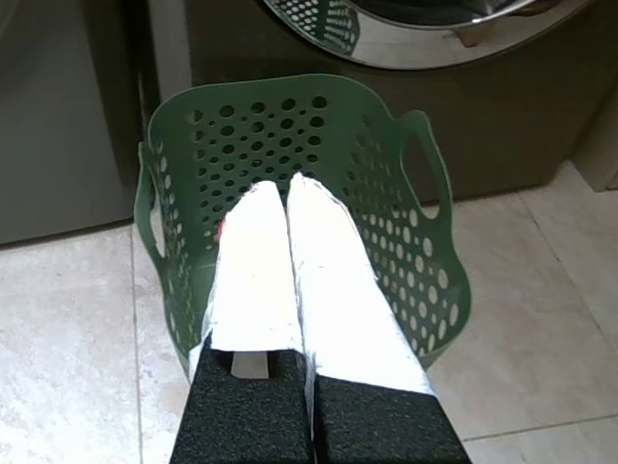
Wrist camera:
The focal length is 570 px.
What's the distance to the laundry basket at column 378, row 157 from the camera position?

27.5 in.

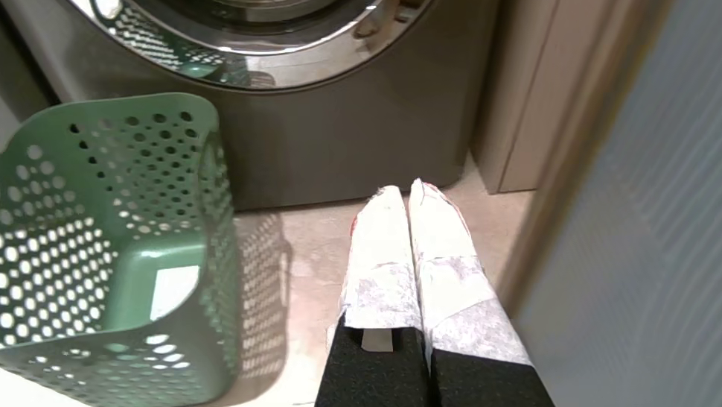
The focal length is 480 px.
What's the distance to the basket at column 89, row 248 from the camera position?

31.1 in.

